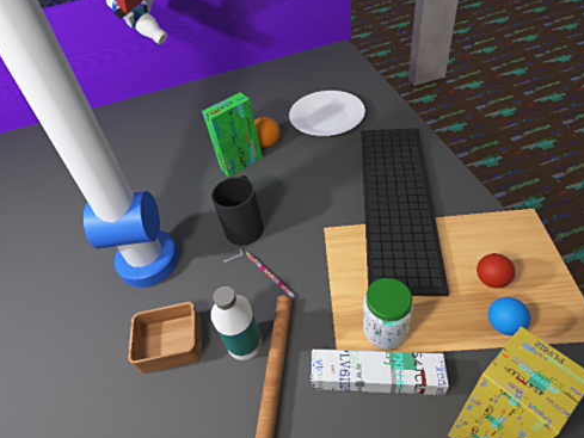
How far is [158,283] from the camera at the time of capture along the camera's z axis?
794mm

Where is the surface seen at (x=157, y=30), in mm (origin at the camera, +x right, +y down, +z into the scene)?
(-304, -425, 933)

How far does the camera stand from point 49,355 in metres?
0.72

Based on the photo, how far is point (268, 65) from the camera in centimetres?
127.1

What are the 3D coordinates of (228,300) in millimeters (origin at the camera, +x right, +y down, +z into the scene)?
(-87, 111, 580)

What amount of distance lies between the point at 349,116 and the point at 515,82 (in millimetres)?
1899

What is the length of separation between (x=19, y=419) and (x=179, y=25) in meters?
0.97

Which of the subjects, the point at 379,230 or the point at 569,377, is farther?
the point at 379,230

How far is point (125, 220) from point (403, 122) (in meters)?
0.68

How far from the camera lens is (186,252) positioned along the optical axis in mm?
834

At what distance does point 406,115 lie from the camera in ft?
3.40

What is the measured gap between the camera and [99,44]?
1.11 m

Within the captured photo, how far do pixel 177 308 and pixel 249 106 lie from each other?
433 millimetres

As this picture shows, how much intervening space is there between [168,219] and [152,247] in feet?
0.46

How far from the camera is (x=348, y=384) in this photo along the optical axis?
0.61 metres

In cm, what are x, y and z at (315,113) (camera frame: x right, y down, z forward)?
(6.1, -26.9, 107.5)

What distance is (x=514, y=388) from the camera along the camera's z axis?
40.4 centimetres

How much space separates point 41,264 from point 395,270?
0.70m

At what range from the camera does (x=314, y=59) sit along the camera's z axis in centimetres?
126.1
